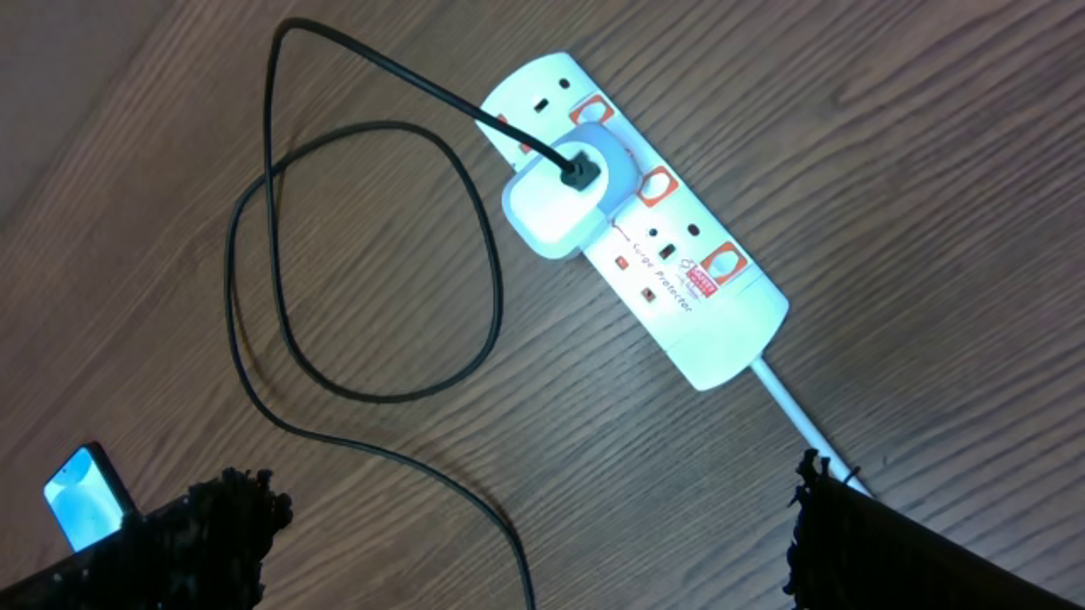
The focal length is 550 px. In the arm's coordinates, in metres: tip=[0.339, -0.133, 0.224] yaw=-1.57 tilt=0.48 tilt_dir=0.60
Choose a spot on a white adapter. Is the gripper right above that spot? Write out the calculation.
White adapter: pixel (551, 207)
Where the gripper would land: (653, 348)
Gap right in the image ≈ -0.045 m
Gap up in the image ≈ 0.075 m
Image right, in the arm's axes = (cos(yaw), sin(yaw)) = (cos(-1.57), sin(-1.57)) = (0.001, -1.000)
Image up, in the arm's axes = (-sin(yaw), cos(yaw)) = (1.000, 0.001)
Move = gap right * image right + gap up * image up = -0.045 * (0.001, -1.000) + 0.075 * (1.000, 0.001) = (0.075, 0.045) m
Goal = tip + move = (0.339, -0.133) + (0.075, 0.045) = (0.414, -0.088) m
Distance to move = sqrt(0.075^2 + 0.045^2) = 0.087 m
Lined up (within 0.02 m)? 0.087 >= 0.02, so no
